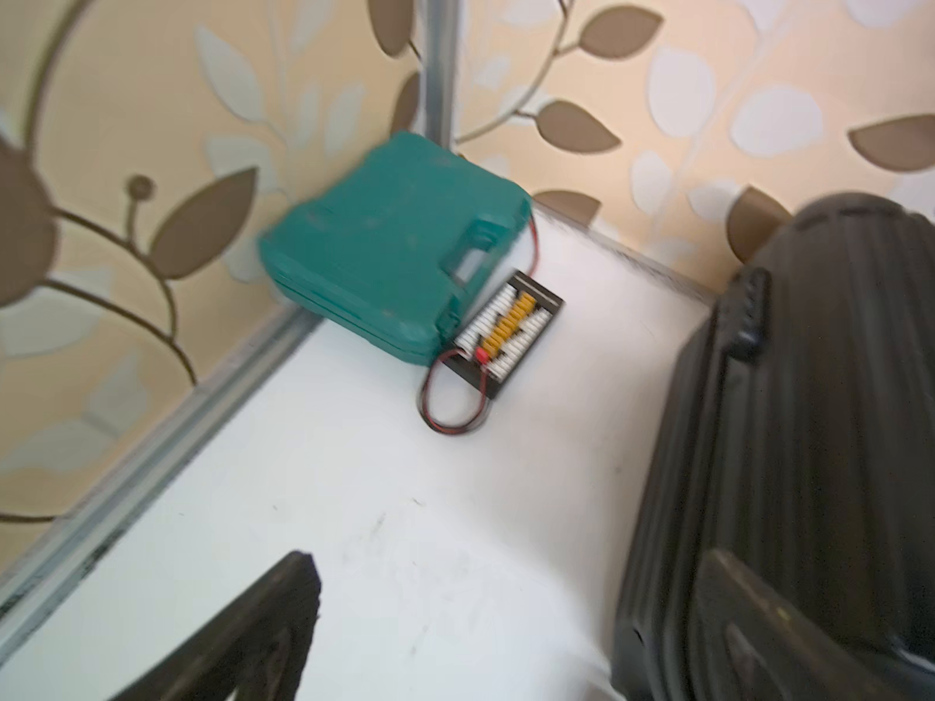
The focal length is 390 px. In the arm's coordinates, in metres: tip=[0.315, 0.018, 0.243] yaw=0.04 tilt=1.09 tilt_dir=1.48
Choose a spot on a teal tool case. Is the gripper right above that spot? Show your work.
Teal tool case: pixel (364, 254)
Where the gripper would land: (429, 616)
Gap right in the picture: about -0.093 m
Gap up in the picture: about 0.262 m
Picture right, in the arm's axes = (cos(yaw), sin(yaw)) = (cos(0.04), sin(0.04)) = (0.999, 0.040)
Picture up, in the arm's axes = (-sin(yaw), cos(yaw)) = (-0.040, 0.999)
Move = gap right * picture right + gap up * picture up = -0.093 * (0.999, 0.040) + 0.262 * (-0.040, 0.999) = (-0.103, 0.258) m
Target = tip + move = (0.315, 0.018) + (-0.103, 0.258) = (0.212, 0.276) m
Length of the move = sqrt((-0.103)^2 + 0.258^2) = 0.278 m
Lined up (within 0.02 m)? 0.278 >= 0.02, so no
